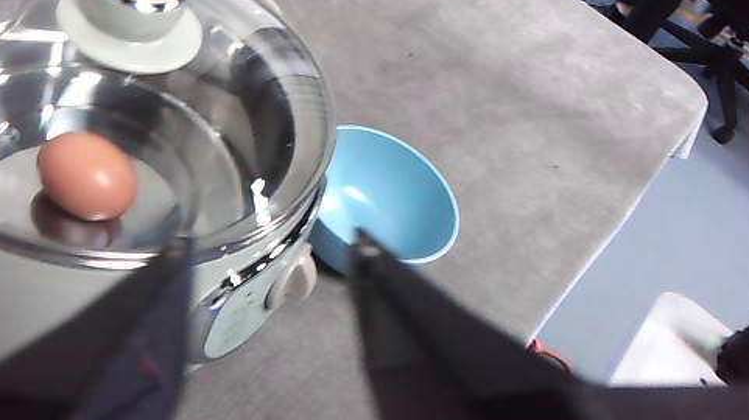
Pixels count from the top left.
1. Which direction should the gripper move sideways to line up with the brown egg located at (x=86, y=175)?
Left.
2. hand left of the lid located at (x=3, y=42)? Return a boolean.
False
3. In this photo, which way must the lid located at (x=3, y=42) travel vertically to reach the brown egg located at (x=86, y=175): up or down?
Down.
